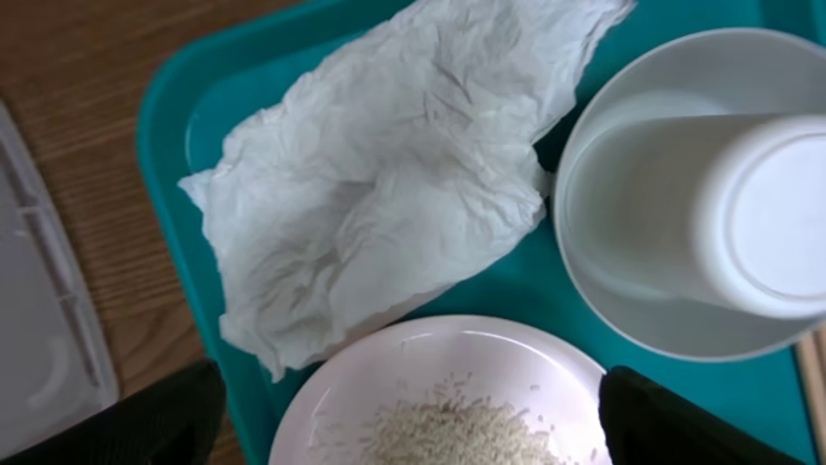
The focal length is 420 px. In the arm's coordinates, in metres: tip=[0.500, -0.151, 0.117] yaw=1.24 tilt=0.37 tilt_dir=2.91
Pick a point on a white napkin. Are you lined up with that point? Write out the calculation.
White napkin: pixel (368, 195)
Where the gripper would land: (420, 293)
Gap right in the picture ≈ -0.021 m
Gap up in the picture ≈ 0.042 m
Picture right, in the arm's axes = (cos(yaw), sin(yaw)) = (cos(1.24), sin(1.24)) = (0.325, 0.946)
Picture up, in the arm's axes = (-sin(yaw), cos(yaw)) = (-0.946, 0.325)
Move = gap right × picture right + gap up × picture up = -0.021 × (0.325, 0.946) + 0.042 × (-0.946, 0.325) = (-0.047, -0.006) m
New position = tip + move = (0.500, -0.151) + (-0.047, -0.006) = (0.453, -0.157) m
Length of the move = √((-0.047)² + (-0.006)²) = 0.047 m
Lined up (within 0.02 m)? 0.047 ≥ 0.02, so no
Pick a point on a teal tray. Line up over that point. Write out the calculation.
Teal tray: pixel (227, 76)
Where the gripper would land: (420, 293)
Gap right in the picture ≈ -0.094 m
Gap up in the picture ≈ 0.098 m
Picture right, in the arm's axes = (cos(yaw), sin(yaw)) = (cos(1.24), sin(1.24)) = (0.325, 0.946)
Picture up, in the arm's axes = (-sin(yaw), cos(yaw)) = (-0.946, 0.325)
Move = gap right × picture right + gap up × picture up = -0.094 × (0.325, 0.946) + 0.098 × (-0.946, 0.325) = (-0.123, -0.057) m
New position = tip + move = (0.500, -0.151) + (-0.123, -0.057) = (0.377, -0.208) m
Length of the move = √((-0.123)² + (-0.057)²) = 0.136 m
Lined up before the move (within 0.02 m)? 0.136 ≥ 0.02, so no
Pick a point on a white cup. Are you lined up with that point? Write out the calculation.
White cup: pixel (698, 187)
Where the gripper would land: (420, 293)
Gap right in the picture ≈ 0.078 m
Gap up in the picture ≈ 0.045 m
Picture right, in the arm's axes = (cos(yaw), sin(yaw)) = (cos(1.24), sin(1.24)) = (0.325, 0.946)
Picture up, in the arm's axes = (-sin(yaw), cos(yaw)) = (-0.946, 0.325)
Move = gap right × picture right + gap up × picture up = 0.078 × (0.325, 0.946) + 0.045 × (-0.946, 0.325) = (-0.017, 0.088) m
New position = tip + move = (0.500, -0.151) + (-0.017, 0.088) = (0.483, -0.063) m
Length of the move = √((-0.017)² + 0.088²) = 0.090 m
Lined up (within 0.02 m)? 0.090 ≥ 0.02, so no
